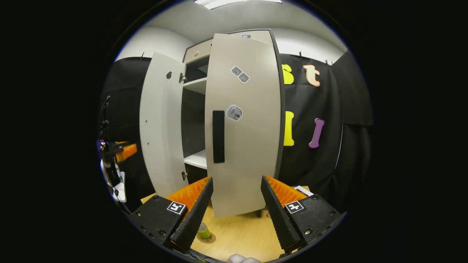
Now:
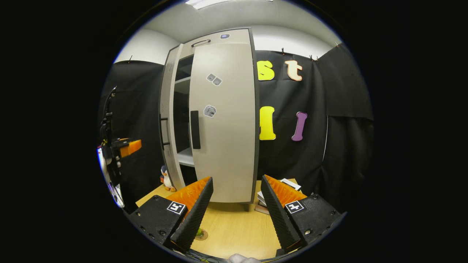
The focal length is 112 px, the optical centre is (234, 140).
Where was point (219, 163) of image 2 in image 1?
[240, 168]
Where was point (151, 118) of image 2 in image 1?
hidden
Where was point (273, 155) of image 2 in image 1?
[289, 162]
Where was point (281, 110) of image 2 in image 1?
[300, 116]
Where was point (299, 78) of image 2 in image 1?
[318, 83]
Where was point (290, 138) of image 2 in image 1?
[308, 145]
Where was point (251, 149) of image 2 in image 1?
[274, 154]
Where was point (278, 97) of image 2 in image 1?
[298, 102]
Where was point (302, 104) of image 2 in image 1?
[320, 110]
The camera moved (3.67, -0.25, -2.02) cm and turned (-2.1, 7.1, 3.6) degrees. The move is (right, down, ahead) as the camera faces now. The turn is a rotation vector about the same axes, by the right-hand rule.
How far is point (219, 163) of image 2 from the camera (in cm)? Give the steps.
Same point in image 1: (240, 168)
Lens distortion: small
With the camera's turn undone = (240, 168) rotated by (2.1, -7.1, -3.6) degrees = (228, 164)
Parallax in x = 228 - 219 = 9 px, too small to triangulate
Depth ≈ 42.5 cm
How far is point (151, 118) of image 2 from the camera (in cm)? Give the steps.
Same point in image 1: hidden, so can't triangulate
Depth ≈ 89.3 cm
